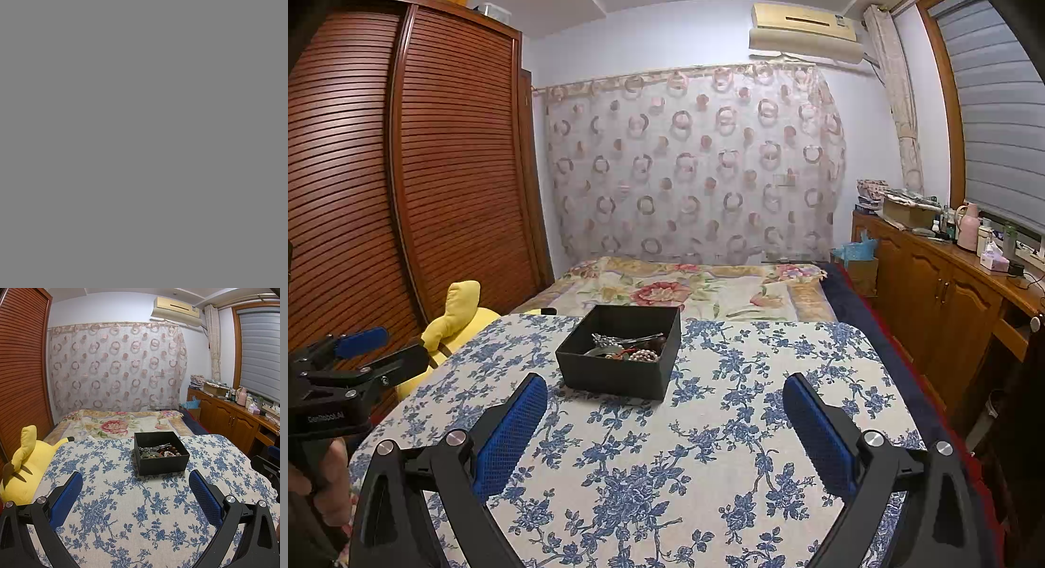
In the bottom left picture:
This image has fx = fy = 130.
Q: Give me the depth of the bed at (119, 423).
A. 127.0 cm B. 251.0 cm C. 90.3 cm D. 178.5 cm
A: A
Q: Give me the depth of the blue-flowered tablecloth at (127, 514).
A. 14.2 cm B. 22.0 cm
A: B
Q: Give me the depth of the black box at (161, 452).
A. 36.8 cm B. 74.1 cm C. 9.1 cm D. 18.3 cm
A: A
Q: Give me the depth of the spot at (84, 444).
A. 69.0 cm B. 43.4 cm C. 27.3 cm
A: B
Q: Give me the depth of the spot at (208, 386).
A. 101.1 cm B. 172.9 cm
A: B
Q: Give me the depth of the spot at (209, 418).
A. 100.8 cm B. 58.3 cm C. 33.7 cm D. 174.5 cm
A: D
